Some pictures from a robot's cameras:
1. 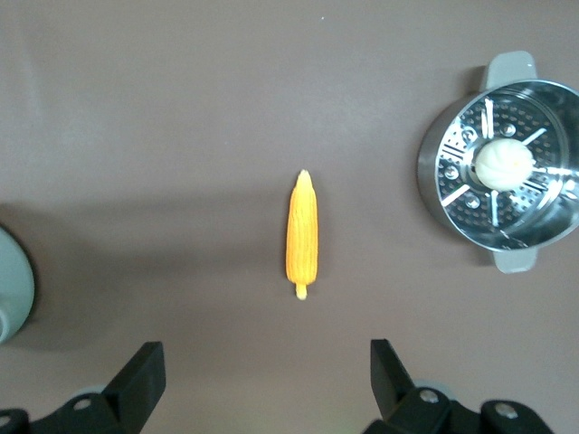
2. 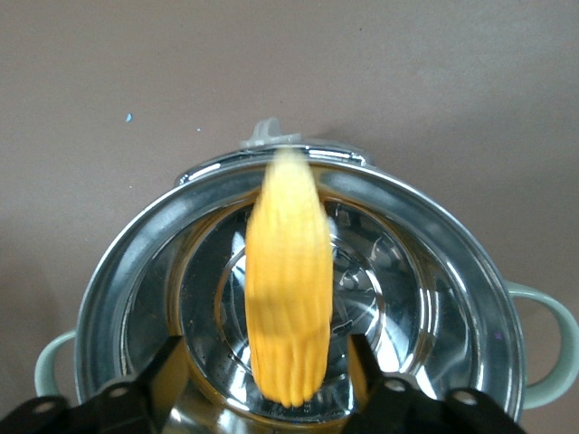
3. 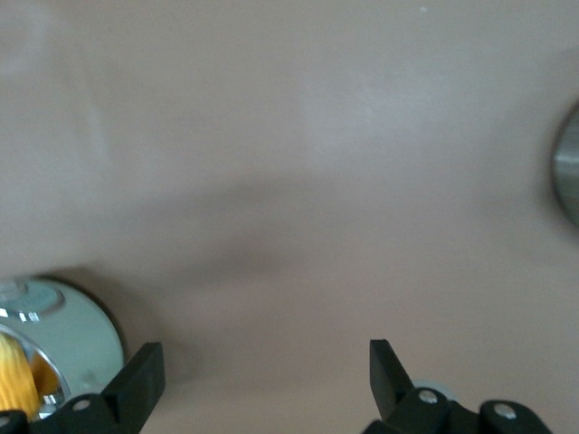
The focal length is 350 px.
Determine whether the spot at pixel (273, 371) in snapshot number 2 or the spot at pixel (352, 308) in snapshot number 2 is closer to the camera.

The spot at pixel (273, 371) in snapshot number 2.

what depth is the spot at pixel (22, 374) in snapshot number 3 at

18 in.

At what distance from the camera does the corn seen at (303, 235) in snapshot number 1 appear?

21 in.

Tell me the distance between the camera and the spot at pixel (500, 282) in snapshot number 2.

6 in.

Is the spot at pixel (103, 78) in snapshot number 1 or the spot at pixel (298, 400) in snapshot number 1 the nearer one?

The spot at pixel (103, 78) in snapshot number 1.

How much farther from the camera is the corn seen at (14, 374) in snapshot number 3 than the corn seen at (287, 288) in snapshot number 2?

11 in.

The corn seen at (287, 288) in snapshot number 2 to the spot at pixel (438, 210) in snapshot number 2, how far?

3 in.

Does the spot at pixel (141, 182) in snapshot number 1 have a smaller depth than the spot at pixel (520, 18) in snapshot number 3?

Nope.

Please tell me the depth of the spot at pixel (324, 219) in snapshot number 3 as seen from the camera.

19 in.

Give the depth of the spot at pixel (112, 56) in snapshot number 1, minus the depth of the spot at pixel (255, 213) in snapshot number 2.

14 in.

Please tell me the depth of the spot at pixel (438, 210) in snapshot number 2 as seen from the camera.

6 in.

